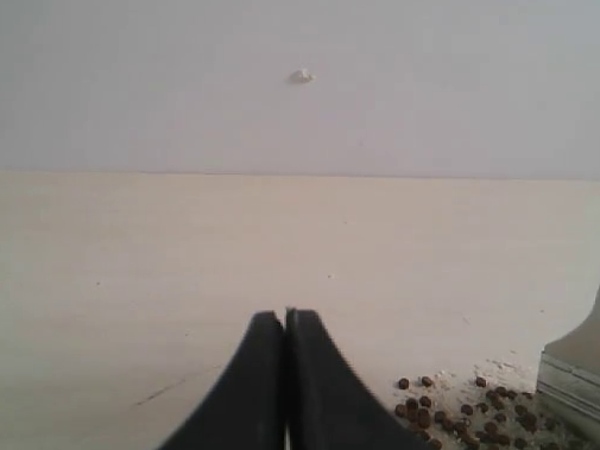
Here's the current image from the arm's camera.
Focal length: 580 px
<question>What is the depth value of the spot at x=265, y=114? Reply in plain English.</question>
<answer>Depth: 26.3 inches.</answer>
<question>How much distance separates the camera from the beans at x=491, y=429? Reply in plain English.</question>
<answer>Maybe 15.4 inches.</answer>
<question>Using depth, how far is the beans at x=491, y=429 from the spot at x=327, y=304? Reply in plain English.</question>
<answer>They're about 6.2 inches apart.</answer>
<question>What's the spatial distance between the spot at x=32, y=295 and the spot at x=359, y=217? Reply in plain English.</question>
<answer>Around 13.2 inches.</answer>
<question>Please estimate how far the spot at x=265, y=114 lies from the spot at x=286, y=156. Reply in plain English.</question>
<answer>approx 2.4 inches</answer>
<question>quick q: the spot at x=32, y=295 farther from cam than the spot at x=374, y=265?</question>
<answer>Nope.</answer>
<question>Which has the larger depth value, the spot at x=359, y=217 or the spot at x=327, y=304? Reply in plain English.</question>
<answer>The spot at x=359, y=217 lies farther out.</answer>
